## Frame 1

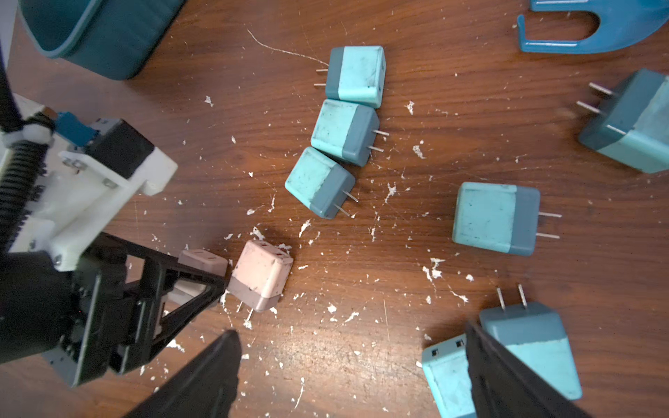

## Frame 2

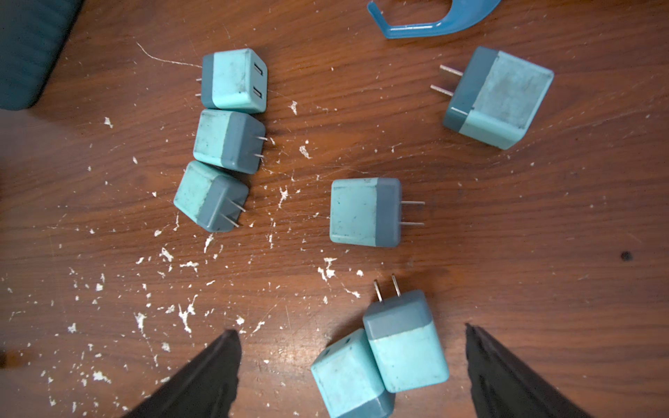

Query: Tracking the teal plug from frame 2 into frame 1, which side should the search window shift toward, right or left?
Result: right
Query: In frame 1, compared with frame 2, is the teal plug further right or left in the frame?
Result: right
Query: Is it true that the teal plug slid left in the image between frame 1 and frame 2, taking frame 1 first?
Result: yes
